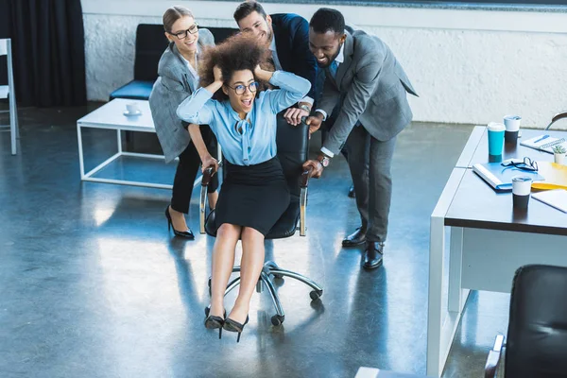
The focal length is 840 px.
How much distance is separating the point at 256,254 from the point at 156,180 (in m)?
2.19

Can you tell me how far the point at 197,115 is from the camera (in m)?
3.70

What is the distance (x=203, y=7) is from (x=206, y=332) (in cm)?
381

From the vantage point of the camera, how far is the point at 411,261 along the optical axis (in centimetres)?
438

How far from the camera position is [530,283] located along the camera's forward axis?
2252 mm

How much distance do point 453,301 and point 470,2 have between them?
3.34 metres

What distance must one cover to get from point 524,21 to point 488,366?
4.61m

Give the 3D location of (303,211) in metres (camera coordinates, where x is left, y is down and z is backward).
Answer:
(-0.09, 0.10, -3.66)

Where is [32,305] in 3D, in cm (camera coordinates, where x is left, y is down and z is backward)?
(117, 55, -394)

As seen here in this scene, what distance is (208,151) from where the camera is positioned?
4.40 meters

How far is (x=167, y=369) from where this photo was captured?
3412 millimetres

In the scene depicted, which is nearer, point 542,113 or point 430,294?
point 430,294

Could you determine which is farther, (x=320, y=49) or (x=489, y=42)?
(x=489, y=42)

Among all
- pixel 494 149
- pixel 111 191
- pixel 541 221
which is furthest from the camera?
pixel 111 191

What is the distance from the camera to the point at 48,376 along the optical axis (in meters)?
3.37

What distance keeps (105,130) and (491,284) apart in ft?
13.1

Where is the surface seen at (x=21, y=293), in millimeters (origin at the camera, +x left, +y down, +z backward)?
(1263, 503, -4055)

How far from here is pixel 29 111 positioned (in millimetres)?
7164

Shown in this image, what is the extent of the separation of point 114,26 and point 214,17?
3.01ft

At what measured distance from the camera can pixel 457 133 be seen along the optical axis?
6480 mm

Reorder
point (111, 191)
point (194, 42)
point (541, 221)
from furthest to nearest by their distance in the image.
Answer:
point (111, 191)
point (194, 42)
point (541, 221)

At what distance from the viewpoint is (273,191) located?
147 inches

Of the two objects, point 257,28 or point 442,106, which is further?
point 442,106
